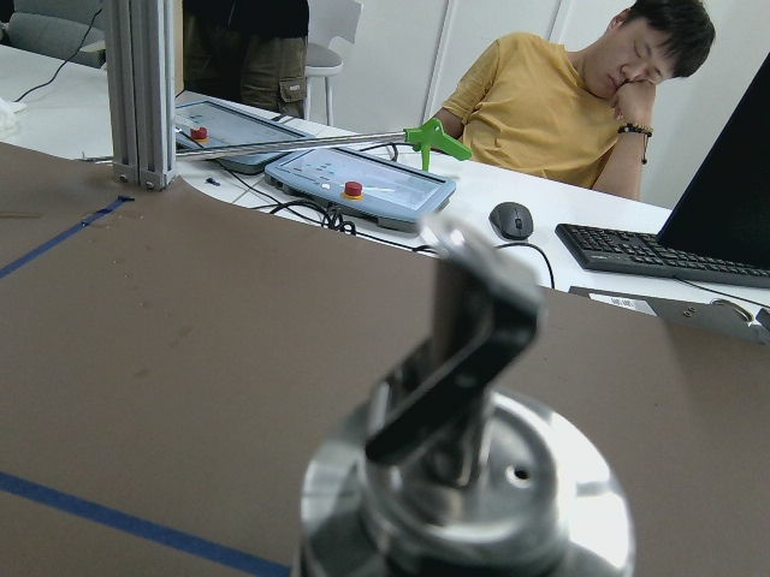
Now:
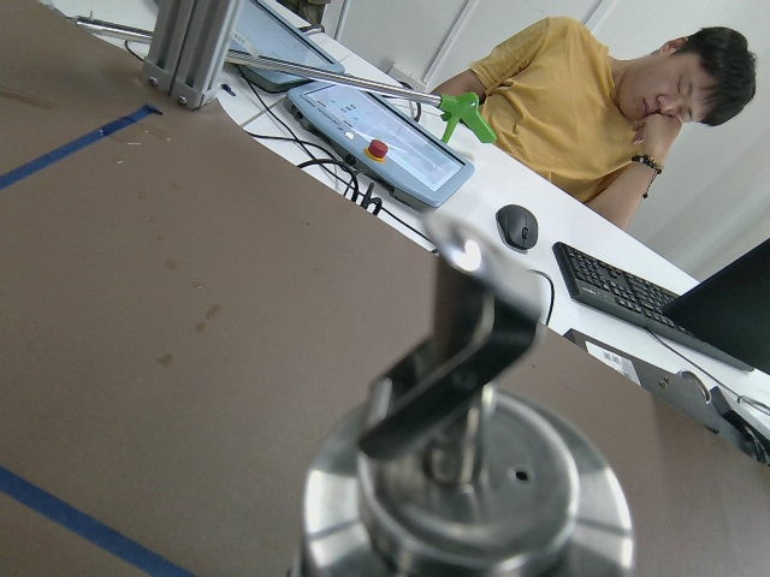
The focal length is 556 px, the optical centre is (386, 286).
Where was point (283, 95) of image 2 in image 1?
[263, 173]
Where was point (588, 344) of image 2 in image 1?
[593, 295]
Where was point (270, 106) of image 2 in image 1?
[252, 185]
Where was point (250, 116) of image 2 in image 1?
[235, 196]
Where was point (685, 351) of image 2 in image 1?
[722, 288]
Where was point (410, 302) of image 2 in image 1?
[382, 290]
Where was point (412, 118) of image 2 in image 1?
[388, 159]
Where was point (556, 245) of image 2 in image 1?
[558, 228]
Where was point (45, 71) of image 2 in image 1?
[33, 194]
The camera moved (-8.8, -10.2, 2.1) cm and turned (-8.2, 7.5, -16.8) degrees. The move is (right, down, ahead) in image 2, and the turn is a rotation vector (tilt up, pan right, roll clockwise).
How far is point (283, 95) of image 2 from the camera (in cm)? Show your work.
Same point in image 1: (263, 173)
Lens distortion: small
Without the rotation = (263, 173) rotated by (8.2, -7.5, 16.8) degrees = (231, 37)
Disparity in y = 37 - 95 = -58 px
Pixels from centre = 37 - 286 = -249 px
Depth = (focal length · move down - pixels from centre · move ahead) / disparity = (556 · (-10.2) - (-249) · 2.1) / (-58) = (-5671.2 - (-522.9)) / (-58) = -5148.3 / (-58) = 88.8 cm
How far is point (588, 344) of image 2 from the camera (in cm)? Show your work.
Same point in image 1: (593, 295)
Lens distortion: small
Without the rotation = (593, 295) rotated by (8.2, -7.5, 16.8) degrees = (515, 264)
Disparity in y = 264 - 344 = -80 px
Pixels from centre = 264 - 286 = -22 px
Depth = (focal length · move down - pixels from centre · move ahead) / disparity = (556 · (-10.2) - (-22) · 2.1) / (-80) = (-5671.2 - (-46.2)) / (-80) = -5625 / (-80) = 70.3 cm
